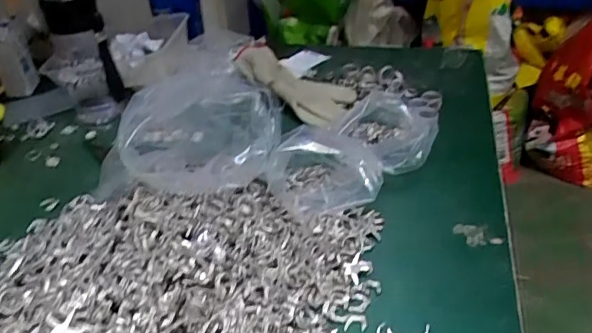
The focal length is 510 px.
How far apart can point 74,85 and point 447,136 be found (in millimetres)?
533

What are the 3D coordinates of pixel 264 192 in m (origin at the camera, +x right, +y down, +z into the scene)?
(-0.033, 0.027, 0.533)

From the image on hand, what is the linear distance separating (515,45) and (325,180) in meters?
1.358

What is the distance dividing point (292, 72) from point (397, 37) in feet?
3.830

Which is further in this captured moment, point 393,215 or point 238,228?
point 393,215

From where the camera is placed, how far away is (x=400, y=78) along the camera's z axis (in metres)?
0.774

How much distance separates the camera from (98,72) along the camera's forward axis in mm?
718

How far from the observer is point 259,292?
0.437 m

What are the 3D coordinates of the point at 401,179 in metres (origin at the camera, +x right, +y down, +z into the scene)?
(0.115, 0.014, 0.561)

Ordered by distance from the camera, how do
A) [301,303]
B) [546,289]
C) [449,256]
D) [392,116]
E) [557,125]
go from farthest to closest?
[557,125] → [546,289] → [392,116] → [449,256] → [301,303]

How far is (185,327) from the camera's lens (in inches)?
15.89

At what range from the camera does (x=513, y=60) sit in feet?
5.429

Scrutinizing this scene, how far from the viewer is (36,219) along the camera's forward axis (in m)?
0.553

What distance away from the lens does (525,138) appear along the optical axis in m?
1.801

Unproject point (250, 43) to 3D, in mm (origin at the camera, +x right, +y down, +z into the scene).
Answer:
(-71, -189, 791)

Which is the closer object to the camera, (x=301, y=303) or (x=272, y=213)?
(x=301, y=303)

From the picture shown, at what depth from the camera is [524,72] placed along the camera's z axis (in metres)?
1.726

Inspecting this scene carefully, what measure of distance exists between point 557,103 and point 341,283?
140.7 cm

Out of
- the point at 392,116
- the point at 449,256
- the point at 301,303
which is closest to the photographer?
the point at 301,303

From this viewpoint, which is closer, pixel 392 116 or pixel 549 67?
pixel 392 116

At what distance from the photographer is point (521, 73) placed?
5.609 feet

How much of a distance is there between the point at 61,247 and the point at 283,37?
142.1 cm

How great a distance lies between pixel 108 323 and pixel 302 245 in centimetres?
18.2
